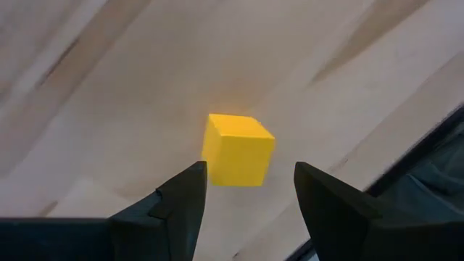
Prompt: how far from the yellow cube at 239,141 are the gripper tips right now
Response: 1.8 cm

